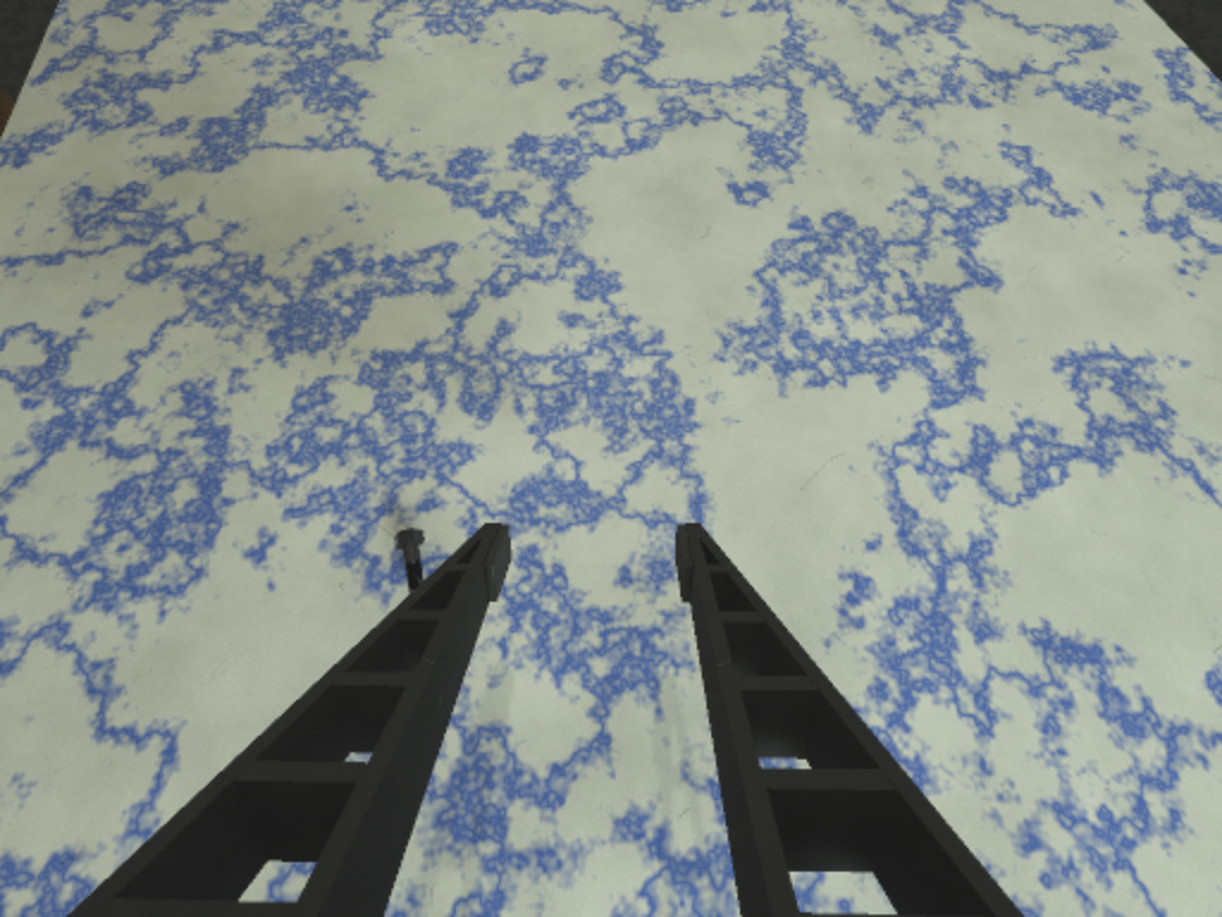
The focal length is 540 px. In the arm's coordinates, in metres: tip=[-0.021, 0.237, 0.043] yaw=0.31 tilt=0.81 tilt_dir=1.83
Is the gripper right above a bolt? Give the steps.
Bolt: at (411, 555)
Going straight down, the gripper lands at: (593, 576)
Offset right in the image ≈ -0.066 m
Offset up in the image ≈ 0.005 m
Image right, in the arm's axes = (cos(yaw), sin(yaw)) = (cos(0.31), sin(0.31)) = (0.952, 0.305)
Image up, in the arm's axes = (-sin(yaw), cos(yaw)) = (-0.305, 0.952)
Move = offset right × image right + offset up × image up = -0.066 × (0.952, 0.305) + 0.005 × (-0.305, 0.952) = (-0.064, -0.015) m
Goal = tip + move = (-0.021, 0.237) + (-0.064, -0.015) = (-0.085, 0.222) m
Distance to move = √((-0.064)² + (-0.015)²) = 0.066 m
Lined up (within 0.02 m)? 0.066 ≥ 0.02, so no
